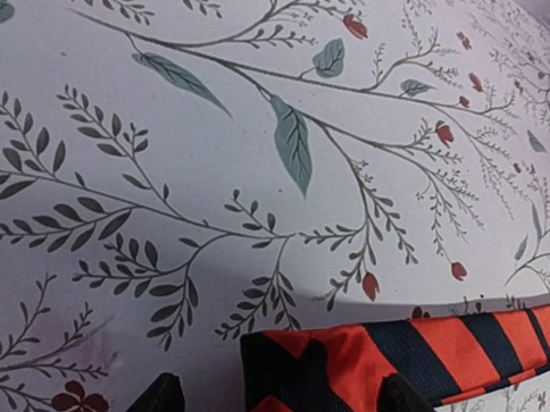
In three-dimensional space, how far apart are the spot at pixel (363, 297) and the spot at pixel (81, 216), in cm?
It comes to 10.1cm.
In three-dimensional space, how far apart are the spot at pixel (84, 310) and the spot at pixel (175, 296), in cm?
It comes to 2.7cm.
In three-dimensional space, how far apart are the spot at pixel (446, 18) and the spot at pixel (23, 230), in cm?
It comes to 28.4cm.
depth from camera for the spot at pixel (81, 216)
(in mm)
The camera is 103mm from the spot at pixel (81, 216).
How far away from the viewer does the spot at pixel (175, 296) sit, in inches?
4.3in, roughly.
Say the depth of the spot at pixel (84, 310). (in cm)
Around 9.6cm.
